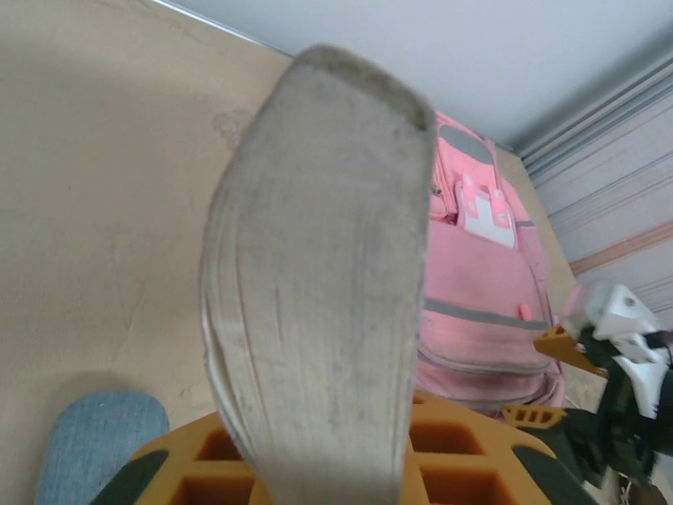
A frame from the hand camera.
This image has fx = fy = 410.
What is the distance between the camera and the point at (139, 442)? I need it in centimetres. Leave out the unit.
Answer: 22
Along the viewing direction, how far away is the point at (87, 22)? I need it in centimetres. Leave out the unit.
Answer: 36
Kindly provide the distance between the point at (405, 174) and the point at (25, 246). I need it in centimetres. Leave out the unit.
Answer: 29
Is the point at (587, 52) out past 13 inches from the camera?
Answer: Yes.
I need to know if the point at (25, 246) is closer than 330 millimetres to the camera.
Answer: Yes.
